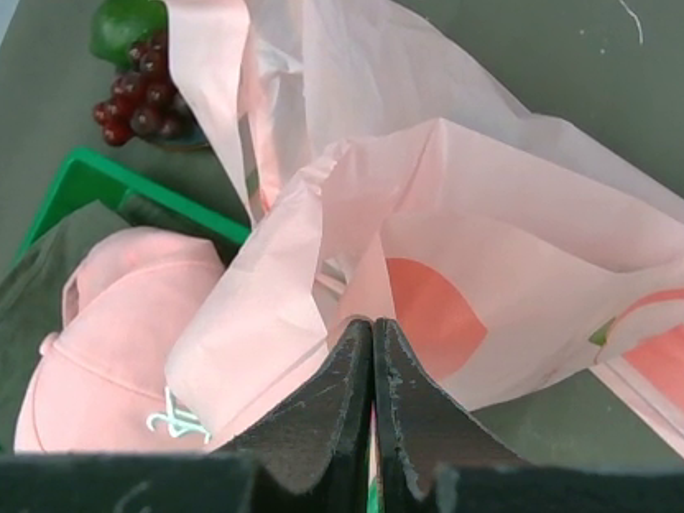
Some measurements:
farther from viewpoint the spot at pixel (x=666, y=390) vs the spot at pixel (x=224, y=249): The spot at pixel (x=224, y=249)
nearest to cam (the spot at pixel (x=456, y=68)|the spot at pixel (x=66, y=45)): The spot at pixel (x=456, y=68)
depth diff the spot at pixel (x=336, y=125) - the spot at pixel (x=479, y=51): -0.158 m
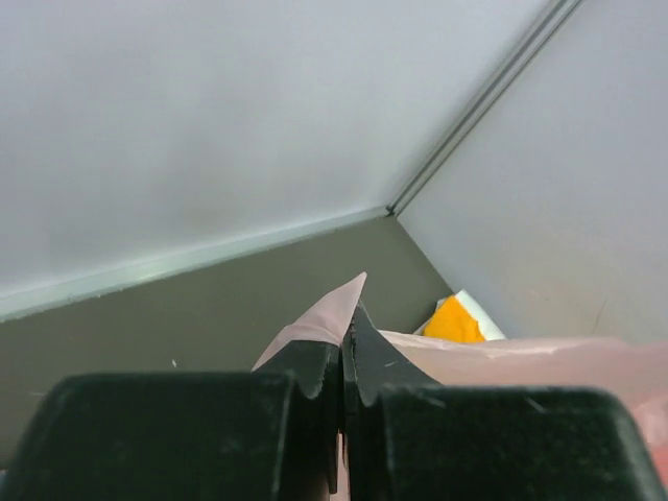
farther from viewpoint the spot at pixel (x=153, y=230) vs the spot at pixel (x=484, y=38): The spot at pixel (x=484, y=38)
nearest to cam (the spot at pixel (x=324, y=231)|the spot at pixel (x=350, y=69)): The spot at pixel (x=350, y=69)
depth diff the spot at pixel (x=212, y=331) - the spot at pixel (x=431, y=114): -0.144 m
